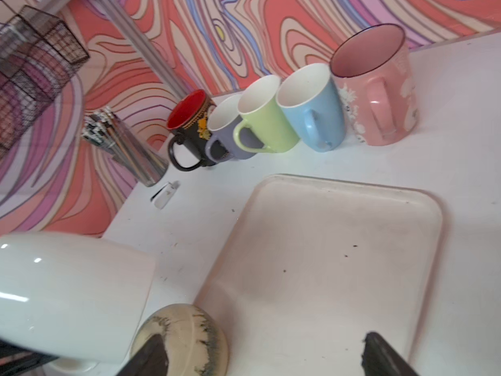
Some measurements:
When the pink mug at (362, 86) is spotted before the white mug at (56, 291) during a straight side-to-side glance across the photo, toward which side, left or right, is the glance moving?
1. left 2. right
1.
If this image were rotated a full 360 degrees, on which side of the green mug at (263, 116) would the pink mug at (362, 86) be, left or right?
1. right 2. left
1.
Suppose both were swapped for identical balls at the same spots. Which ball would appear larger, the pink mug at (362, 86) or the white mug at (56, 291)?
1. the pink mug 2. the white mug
2.
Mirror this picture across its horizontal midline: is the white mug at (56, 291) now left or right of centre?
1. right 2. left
2.
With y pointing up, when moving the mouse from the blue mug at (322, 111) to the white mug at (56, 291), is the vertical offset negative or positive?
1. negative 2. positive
1.
